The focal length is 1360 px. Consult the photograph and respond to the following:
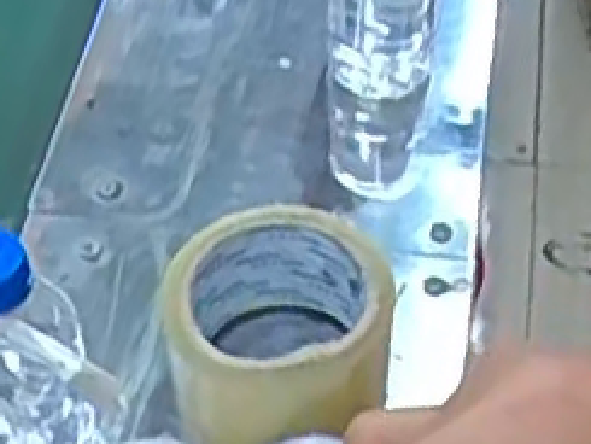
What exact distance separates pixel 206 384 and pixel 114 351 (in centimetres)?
9.5

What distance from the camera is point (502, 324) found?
1.738 meters

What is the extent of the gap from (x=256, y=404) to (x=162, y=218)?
162mm

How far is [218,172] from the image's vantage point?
29.44 inches

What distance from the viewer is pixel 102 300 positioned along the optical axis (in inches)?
27.20

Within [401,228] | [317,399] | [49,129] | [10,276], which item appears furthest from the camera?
[49,129]

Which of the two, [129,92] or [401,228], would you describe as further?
[129,92]

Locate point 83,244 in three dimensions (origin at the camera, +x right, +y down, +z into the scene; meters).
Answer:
(-0.109, 0.012, 0.705)

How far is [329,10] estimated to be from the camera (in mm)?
774

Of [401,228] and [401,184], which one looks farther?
[401,184]

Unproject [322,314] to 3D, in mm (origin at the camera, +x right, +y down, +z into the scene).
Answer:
(13, 46, 668)

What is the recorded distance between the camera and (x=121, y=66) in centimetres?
79.7

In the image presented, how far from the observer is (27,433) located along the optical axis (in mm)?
598

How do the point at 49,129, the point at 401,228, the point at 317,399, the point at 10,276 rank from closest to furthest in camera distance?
the point at 10,276 → the point at 317,399 → the point at 401,228 → the point at 49,129

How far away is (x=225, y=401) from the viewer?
59.2 centimetres

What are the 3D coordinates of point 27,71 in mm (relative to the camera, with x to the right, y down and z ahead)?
(-160, -90, 822)

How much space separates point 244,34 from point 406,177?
130 mm

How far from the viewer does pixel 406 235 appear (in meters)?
0.698

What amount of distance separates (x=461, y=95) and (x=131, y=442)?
1.584 feet

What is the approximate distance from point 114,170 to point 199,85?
77 millimetres

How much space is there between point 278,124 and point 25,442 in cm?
25.9

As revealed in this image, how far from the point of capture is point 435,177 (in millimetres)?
813

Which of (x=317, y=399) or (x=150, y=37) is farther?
(x=150, y=37)
